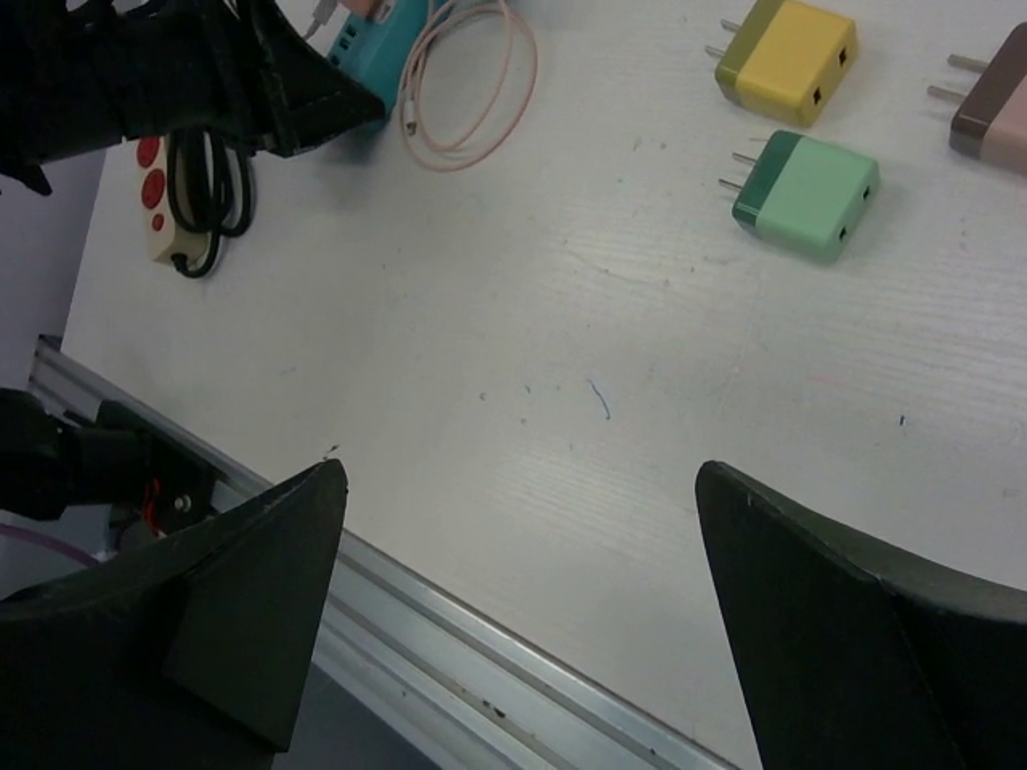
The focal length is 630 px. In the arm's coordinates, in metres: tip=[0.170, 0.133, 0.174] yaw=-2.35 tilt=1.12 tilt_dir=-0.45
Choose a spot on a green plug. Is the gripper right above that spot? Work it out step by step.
Green plug: pixel (804, 199)
Going straight down, the gripper lands at: (730, 477)
Gap right in the picture ≈ 0.044 m
Gap up in the picture ≈ 0.112 m
Picture right, in the arm's axes = (cos(yaw), sin(yaw)) = (cos(-2.35), sin(-2.35)) = (-0.703, -0.711)
Picture up, in the arm's axes = (-sin(yaw), cos(yaw)) = (0.711, -0.703)
Move = gap right * picture right + gap up * picture up = 0.044 * (-0.703, -0.711) + 0.112 * (0.711, -0.703) = (0.049, -0.110) m
Target = tip + move = (0.170, 0.133) + (0.049, -0.110) = (0.219, 0.023) m
Length of the move = sqrt(0.049^2 + (-0.110)^2) = 0.120 m
Lined up (within 0.02 m)? 0.120 >= 0.02, so no
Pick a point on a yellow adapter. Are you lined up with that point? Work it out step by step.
Yellow adapter: pixel (793, 48)
Going straight down, the gripper lands at: (730, 477)
Gap right in the picture ≈ 0.044 m
Gap up in the picture ≈ 0.179 m
Picture right, in the arm's axes = (cos(yaw), sin(yaw)) = (cos(-2.35), sin(-2.35)) = (-0.703, -0.711)
Picture up, in the arm's axes = (-sin(yaw), cos(yaw)) = (0.711, -0.703)
Move = gap right * picture right + gap up * picture up = 0.044 * (-0.703, -0.711) + 0.179 * (0.711, -0.703) = (0.096, -0.157) m
Target = tip + move = (0.170, 0.133) + (0.096, -0.157) = (0.266, -0.024) m
Length of the move = sqrt(0.096^2 + (-0.157)^2) = 0.184 m
Lined up (within 0.02 m)? 0.184 >= 0.02, so no
